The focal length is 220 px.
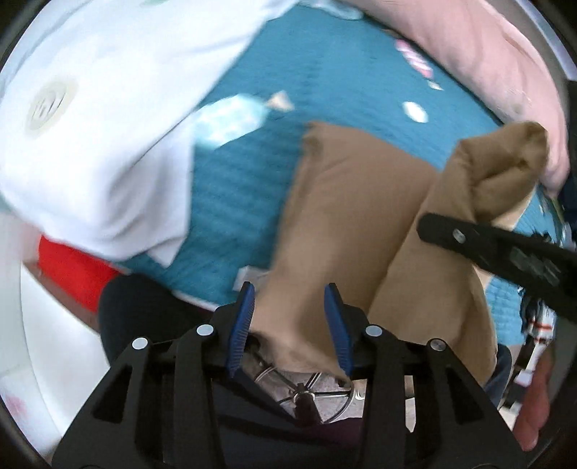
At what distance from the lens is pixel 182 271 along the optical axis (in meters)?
0.222

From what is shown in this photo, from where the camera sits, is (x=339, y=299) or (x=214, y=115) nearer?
(x=339, y=299)

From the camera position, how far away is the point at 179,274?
0.728ft

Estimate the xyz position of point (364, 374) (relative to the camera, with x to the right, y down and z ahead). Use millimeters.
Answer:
(27, 49, 63)

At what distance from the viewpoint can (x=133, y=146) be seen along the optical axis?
0.187 meters

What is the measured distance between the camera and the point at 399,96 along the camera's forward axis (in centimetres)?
26.5

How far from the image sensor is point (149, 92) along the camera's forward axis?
0.194 m

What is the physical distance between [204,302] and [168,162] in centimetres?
16.3

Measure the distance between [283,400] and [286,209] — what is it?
67.5cm

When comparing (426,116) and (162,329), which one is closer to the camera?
(162,329)

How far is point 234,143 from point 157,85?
0.463 ft

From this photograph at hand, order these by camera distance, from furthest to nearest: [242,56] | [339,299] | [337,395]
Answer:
[337,395], [242,56], [339,299]

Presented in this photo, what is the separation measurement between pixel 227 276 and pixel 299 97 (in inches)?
9.27

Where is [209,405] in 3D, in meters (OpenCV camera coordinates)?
(-0.022, 0.047, 0.044)

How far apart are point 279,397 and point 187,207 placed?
27.86 inches

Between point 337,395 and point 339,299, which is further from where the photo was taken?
point 337,395

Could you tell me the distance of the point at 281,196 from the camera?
0.772ft

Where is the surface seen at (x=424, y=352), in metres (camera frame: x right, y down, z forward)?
(0.052, 0.045, 0.064)

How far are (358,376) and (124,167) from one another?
0.268 meters

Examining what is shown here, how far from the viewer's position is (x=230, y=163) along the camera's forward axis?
230mm

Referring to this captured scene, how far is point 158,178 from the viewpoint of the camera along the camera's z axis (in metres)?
0.210

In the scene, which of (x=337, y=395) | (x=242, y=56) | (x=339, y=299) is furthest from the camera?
(x=337, y=395)

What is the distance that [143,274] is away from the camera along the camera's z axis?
0.703 feet
